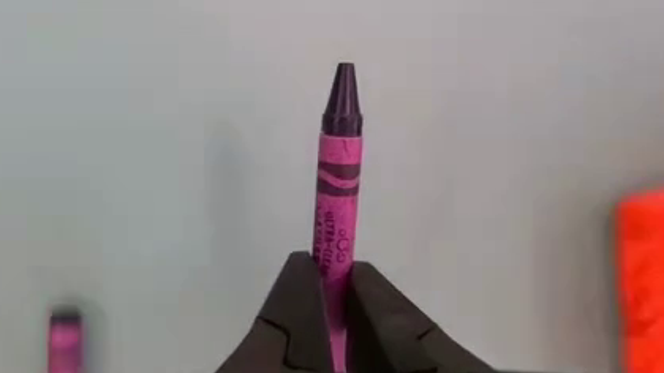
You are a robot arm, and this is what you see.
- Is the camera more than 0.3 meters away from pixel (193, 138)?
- No.
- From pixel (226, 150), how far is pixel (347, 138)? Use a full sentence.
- Pixel (226, 150) and pixel (347, 138) are 0.061 meters apart.
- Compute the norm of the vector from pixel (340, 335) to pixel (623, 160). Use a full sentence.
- The distance separating pixel (340, 335) and pixel (623, 160) is roughly 0.148 meters.
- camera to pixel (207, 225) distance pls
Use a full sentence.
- The camera sees pixel (207, 225) at a depth of 0.145 meters.
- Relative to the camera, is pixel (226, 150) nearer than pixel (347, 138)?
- No.
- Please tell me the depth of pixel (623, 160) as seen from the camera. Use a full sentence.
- The estimated depth of pixel (623, 160) from the camera is 0.192 meters.
